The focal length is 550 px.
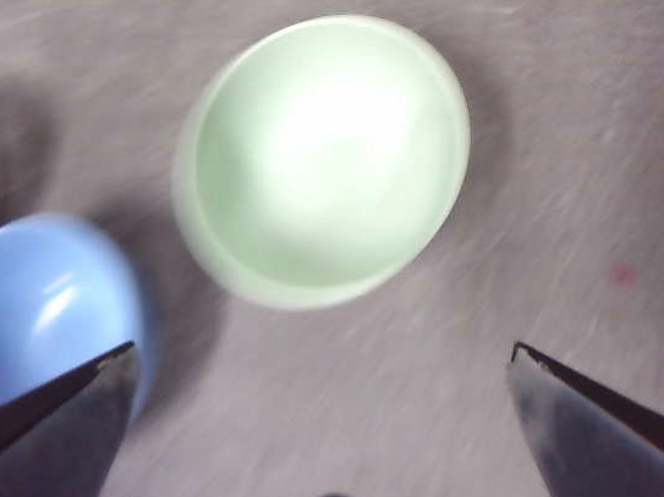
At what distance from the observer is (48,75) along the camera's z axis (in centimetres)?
37.6

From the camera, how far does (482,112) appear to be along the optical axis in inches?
11.53

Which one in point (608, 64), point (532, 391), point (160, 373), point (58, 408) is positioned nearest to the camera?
point (58, 408)

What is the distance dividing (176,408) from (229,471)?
4.6 centimetres

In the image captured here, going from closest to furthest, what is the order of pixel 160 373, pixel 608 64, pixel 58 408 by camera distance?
pixel 58 408, pixel 608 64, pixel 160 373

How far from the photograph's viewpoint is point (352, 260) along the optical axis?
10.52 inches

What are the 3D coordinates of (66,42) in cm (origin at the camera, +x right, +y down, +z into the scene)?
(-18.2, -14.2, 37.9)

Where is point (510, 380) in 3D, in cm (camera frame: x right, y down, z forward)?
(4.3, 3.2, 13.5)

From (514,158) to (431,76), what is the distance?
65mm

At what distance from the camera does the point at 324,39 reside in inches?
10.45

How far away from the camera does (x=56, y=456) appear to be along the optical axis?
9.5 centimetres

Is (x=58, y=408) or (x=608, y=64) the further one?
(x=608, y=64)

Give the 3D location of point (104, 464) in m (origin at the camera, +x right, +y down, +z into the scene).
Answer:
(-0.046, 0.044, 0.112)

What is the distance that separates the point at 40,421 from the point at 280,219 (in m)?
0.219

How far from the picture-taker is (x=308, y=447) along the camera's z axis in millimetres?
282

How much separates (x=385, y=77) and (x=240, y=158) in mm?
91

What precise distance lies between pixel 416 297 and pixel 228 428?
123 mm

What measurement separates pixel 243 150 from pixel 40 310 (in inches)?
6.22

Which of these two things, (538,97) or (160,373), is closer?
(538,97)

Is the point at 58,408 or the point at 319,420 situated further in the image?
the point at 319,420

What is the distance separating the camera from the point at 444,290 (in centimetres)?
28.0

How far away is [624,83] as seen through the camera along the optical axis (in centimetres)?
27.6

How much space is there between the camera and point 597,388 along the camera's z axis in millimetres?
107
